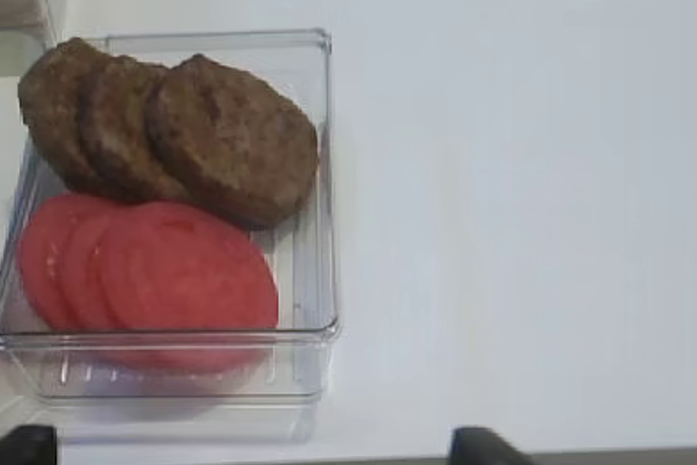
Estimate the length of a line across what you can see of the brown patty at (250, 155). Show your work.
Real size ≈ 8.3 cm
Edge pixels: (158, 88), (306, 196)
Size in pixels = √((306 − 158)² + (196 − 88)²) = 183 px
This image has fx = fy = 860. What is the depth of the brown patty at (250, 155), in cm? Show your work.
Depth = focal length × real size ÷ size in pixels = 860 × 8.3 ÷ 183 = 39.0 cm
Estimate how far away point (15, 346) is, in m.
0.325
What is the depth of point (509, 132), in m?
0.450
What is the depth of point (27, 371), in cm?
34.5
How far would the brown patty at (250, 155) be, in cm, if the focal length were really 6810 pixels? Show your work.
Depth = focal length × real size ÷ size in pixels = 6810 × 8.3 ÷ 183 = 308.9 cm
